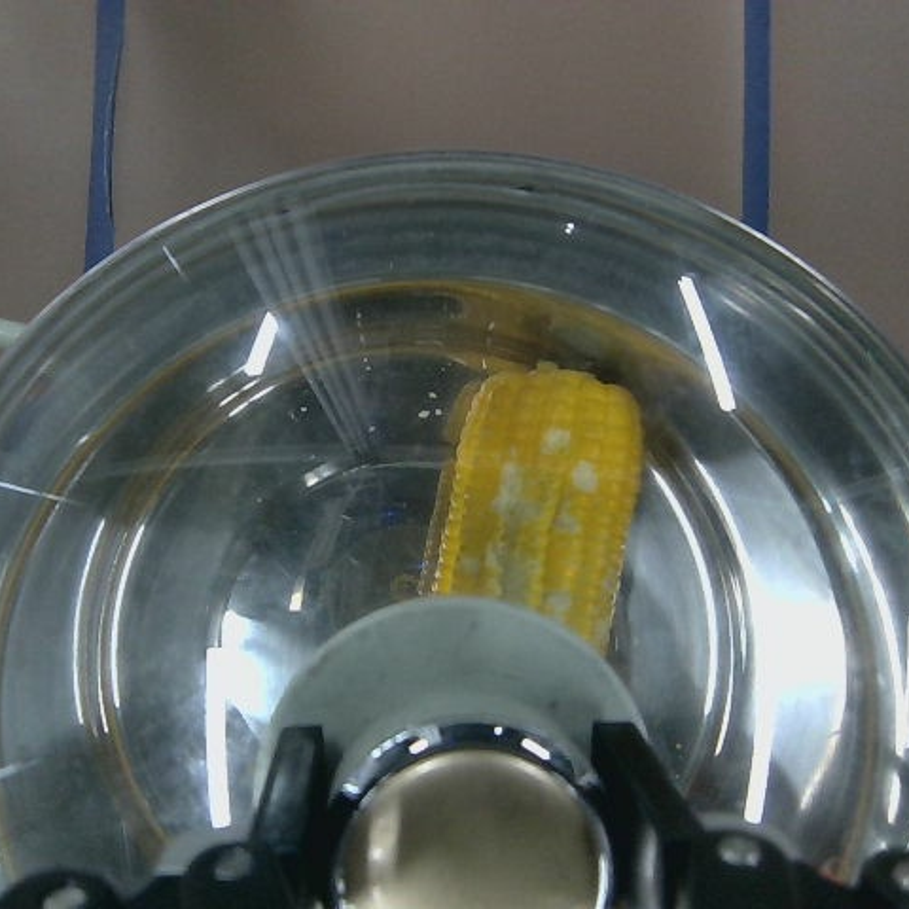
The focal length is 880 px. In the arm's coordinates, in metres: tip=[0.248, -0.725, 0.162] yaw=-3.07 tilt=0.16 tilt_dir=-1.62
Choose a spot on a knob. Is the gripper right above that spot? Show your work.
Knob: pixel (474, 851)
Where the gripper would land: (459, 777)
Gap right in the picture ~ -0.001 m
Gap up in the picture ~ 0.000 m
Picture right, in the arm's axes = (cos(yaw), sin(yaw)) = (cos(-3.07), sin(-3.07)) = (-0.997, -0.072)
Picture up, in the arm's axes = (-sin(yaw), cos(yaw)) = (0.072, -0.997)
Move = gap right * picture right + gap up * picture up = -0.001 * (-0.997, -0.072) + 0.000 * (0.072, -0.997) = (0.001, 0.000) m
New position = tip + move = (0.248, -0.725) + (0.001, 0.000) = (0.249, -0.725) m
Distance to move = sqrt(0.001**2 + 0.000**2) = 0.001 m
Lined up (within 0.02 m)? 0.001 < 0.02, so yes
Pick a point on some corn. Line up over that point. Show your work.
Corn: pixel (542, 491)
Where the gripper would land: (459, 777)
Gap right in the picture ~ 0.028 m
Gap up in the picture ~ 0.052 m
Picture right, in the arm's axes = (cos(yaw), sin(yaw)) = (cos(-3.07), sin(-3.07)) = (-0.997, -0.072)
Picture up, in the arm's axes = (-sin(yaw), cos(yaw)) = (0.072, -0.997)
Move = gap right * picture right + gap up * picture up = 0.028 * (-0.997, -0.072) + 0.052 * (0.072, -0.997) = (-0.024, -0.054) m
New position = tip + move = (0.248, -0.725) + (-0.024, -0.054) = (0.224, -0.779) m
Distance to move = sqrt((-0.024)**2 + (-0.054)**2) = 0.059 m
Already lined up (within 0.02 m)? 0.059 >= 0.02, so no
